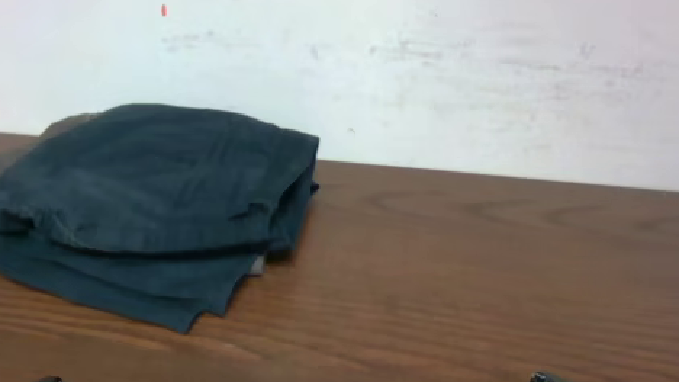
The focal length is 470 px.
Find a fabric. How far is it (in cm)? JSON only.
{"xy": [131, 217], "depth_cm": 38.5}
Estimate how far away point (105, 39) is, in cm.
56.5
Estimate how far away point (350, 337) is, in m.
0.344
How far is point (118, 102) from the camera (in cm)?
60.4
